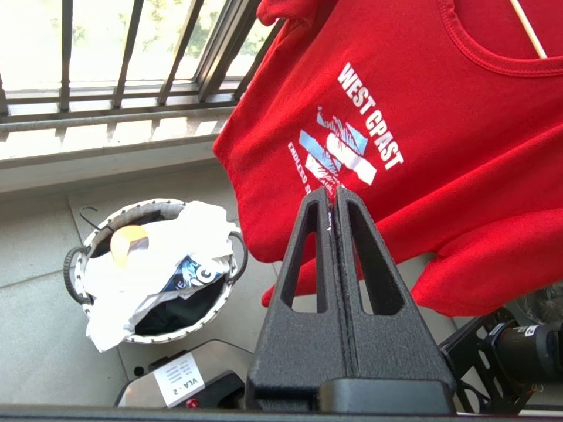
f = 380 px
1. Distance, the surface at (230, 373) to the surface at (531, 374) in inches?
27.7 inches
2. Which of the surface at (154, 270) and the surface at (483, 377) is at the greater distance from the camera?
the surface at (154, 270)
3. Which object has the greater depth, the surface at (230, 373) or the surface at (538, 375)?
the surface at (230, 373)
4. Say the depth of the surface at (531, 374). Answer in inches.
22.2 inches
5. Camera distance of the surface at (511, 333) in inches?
23.4 inches
